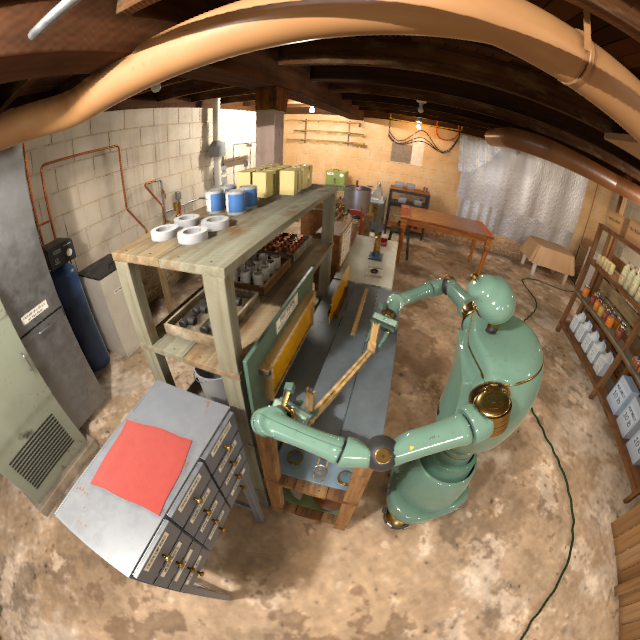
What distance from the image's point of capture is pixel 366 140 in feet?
15.47

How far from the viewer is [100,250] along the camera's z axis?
7.182 feet

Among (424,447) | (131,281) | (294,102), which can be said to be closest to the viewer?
(424,447)

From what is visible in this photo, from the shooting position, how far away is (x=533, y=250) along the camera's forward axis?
13.853 ft

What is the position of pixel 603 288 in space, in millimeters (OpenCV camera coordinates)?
(3473, -386, 2497)

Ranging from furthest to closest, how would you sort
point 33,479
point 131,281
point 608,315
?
point 608,315 > point 33,479 > point 131,281

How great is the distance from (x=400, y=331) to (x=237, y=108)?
3969 mm

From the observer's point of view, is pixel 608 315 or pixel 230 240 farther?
pixel 608 315

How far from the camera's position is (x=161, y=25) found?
0.56m

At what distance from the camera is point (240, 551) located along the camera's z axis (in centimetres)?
119.7

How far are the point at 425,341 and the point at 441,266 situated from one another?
199.8cm

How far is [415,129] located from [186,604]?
6324mm

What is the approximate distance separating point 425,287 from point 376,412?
2.043 ft

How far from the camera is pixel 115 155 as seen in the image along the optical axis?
2.00m

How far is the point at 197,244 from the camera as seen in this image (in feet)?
2.36

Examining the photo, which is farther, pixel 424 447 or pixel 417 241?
pixel 417 241

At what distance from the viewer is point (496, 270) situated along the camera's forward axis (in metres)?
4.36

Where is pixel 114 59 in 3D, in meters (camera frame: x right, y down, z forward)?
(-0.659, -0.836, 0.534)

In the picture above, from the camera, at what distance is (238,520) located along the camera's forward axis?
134.5cm

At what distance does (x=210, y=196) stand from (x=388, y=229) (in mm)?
5070

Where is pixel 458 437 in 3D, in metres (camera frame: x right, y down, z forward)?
(0.334, 0.283, 0.632)

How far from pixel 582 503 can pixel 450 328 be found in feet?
6.99

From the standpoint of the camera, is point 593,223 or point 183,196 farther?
point 593,223
